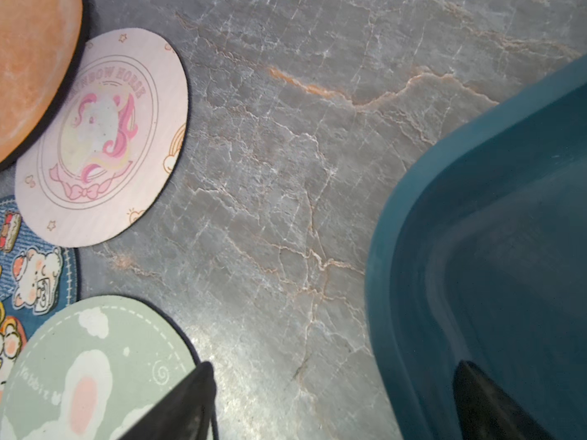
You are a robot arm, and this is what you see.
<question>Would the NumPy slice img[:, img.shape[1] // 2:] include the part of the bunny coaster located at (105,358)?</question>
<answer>no</answer>
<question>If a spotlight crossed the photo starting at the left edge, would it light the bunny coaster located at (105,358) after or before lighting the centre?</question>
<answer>before</answer>
